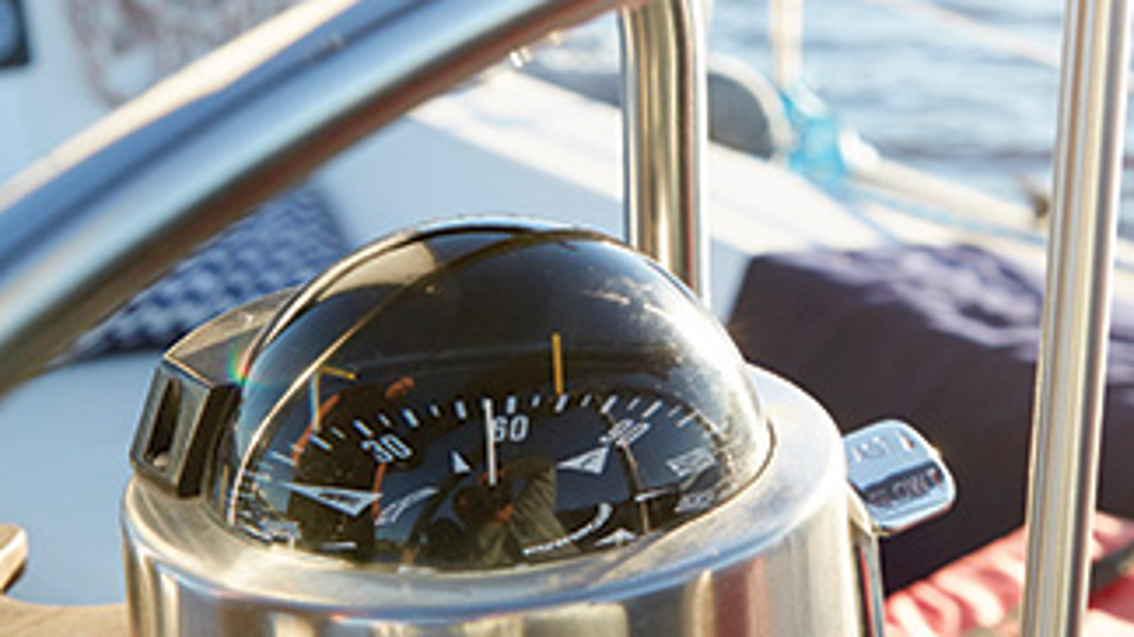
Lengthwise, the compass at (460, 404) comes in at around 19 centimeters.
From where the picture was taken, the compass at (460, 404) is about 86 centimeters away.
